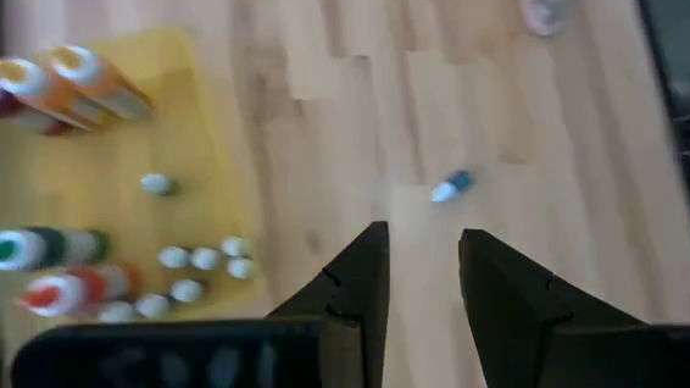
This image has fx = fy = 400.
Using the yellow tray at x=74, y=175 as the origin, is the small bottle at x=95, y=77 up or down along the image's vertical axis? up
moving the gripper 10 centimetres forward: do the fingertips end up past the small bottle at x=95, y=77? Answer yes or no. no
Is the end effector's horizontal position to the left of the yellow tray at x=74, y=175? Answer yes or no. no
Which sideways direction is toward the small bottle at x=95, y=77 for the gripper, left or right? left
